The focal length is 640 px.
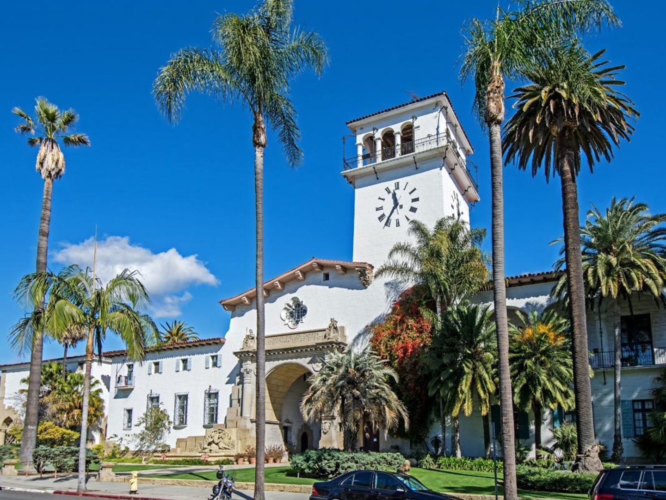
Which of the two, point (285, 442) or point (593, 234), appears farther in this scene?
point (285, 442)

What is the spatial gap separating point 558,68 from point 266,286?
24767 mm

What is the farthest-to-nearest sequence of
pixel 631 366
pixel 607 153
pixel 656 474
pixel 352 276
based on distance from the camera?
pixel 352 276 > pixel 631 366 > pixel 607 153 > pixel 656 474

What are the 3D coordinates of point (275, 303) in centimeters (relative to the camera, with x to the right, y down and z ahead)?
(-375, 349, 4229)

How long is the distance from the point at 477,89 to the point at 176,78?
34.5ft

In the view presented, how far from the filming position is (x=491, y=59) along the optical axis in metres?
18.8

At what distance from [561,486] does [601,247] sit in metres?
12.4

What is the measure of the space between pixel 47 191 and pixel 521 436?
91.1 ft

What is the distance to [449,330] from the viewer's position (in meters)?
30.3

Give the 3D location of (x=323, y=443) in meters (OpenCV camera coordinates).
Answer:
(-0.49, 10.66, 35.36)

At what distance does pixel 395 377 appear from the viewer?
99.2 feet

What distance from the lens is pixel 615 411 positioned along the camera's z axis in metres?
29.0

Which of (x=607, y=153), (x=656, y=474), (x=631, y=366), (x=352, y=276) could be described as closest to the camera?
(x=656, y=474)

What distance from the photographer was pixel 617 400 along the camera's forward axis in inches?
1143

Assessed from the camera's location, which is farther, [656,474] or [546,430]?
[546,430]

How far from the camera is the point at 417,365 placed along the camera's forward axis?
32.7 metres

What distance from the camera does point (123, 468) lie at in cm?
3612

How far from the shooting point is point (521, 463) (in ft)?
93.2

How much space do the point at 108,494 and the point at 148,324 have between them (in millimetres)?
6750

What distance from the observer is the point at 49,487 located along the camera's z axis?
26.0 meters

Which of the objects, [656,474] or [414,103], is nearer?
[656,474]

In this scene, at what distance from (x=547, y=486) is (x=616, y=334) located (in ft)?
34.2

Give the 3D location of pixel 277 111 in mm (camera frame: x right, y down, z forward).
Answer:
(-2065, -5136, 23838)
